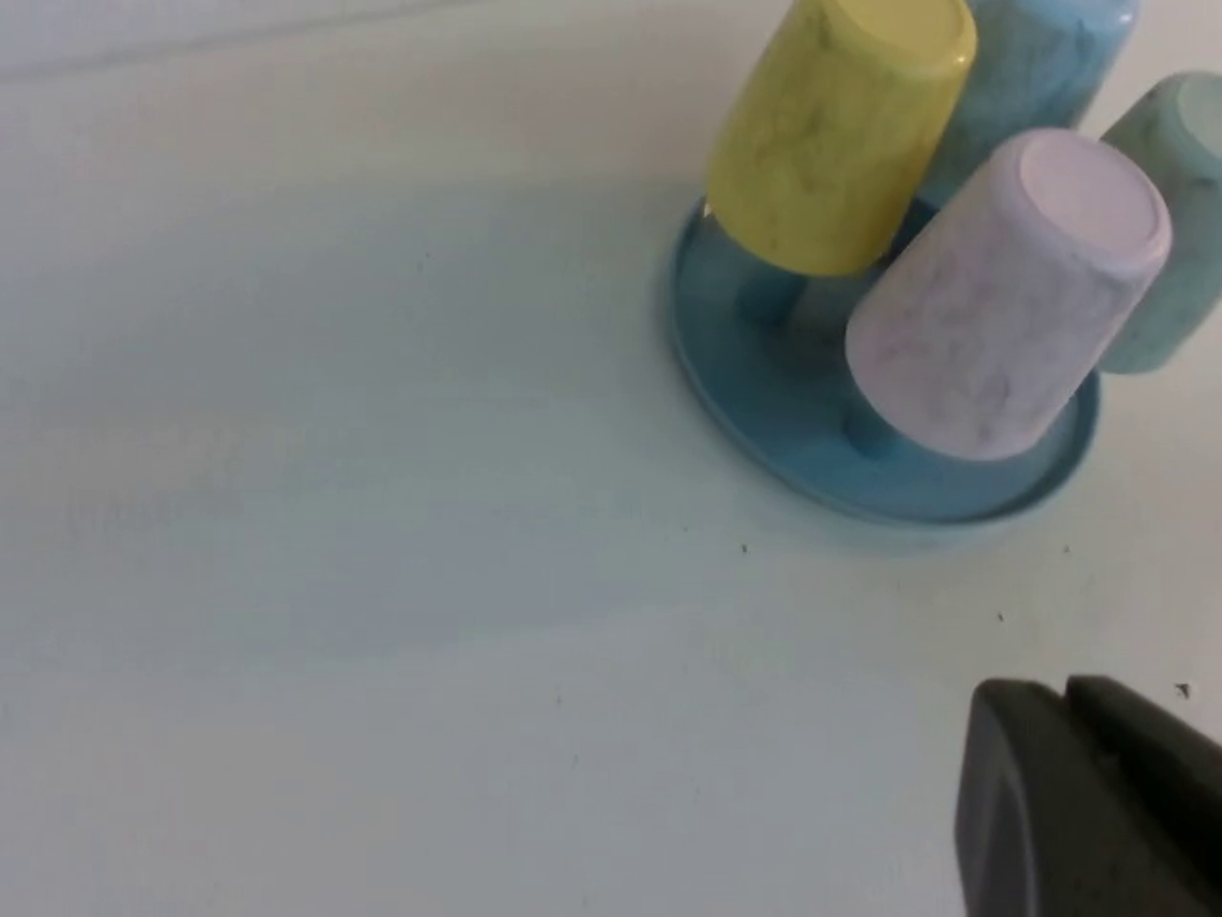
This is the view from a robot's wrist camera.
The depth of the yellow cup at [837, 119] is 368 mm.
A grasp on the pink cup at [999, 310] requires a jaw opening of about 66 mm.
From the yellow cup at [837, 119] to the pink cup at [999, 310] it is 81 mm.
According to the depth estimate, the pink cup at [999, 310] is 345 mm from the camera.
